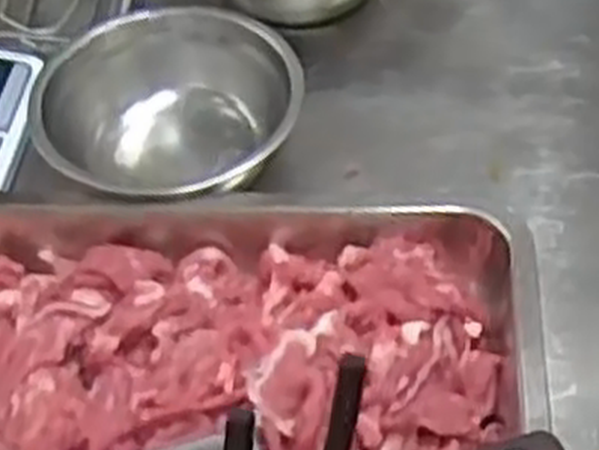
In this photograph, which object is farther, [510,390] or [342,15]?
[342,15]

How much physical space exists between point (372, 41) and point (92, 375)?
303 mm

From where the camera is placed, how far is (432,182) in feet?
2.131

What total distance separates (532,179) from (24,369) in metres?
0.297

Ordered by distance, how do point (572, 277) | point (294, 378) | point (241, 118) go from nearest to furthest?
point (294, 378) → point (572, 277) → point (241, 118)

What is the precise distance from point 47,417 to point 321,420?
0.383 feet

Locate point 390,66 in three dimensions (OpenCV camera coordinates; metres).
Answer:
(0.057, -0.098, 0.717)

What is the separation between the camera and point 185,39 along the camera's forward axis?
682 mm

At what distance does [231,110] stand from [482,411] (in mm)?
248

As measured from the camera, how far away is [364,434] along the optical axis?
0.495 m

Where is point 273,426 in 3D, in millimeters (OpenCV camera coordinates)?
(-11, 86, 488)

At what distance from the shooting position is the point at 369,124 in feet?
2.246

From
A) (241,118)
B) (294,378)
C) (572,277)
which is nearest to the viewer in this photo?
(294,378)

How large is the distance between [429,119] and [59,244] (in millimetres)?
229

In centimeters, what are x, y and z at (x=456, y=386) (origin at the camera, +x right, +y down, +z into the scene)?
(7.3, 7.5, 52.6)

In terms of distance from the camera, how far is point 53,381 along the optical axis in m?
0.516

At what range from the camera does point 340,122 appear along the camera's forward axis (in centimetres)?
68.3

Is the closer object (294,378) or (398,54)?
(294,378)

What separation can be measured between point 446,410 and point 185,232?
17.2 cm

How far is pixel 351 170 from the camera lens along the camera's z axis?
0.667 metres

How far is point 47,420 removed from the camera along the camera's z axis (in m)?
0.492

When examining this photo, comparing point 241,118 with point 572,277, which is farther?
point 241,118

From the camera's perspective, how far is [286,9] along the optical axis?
728 millimetres
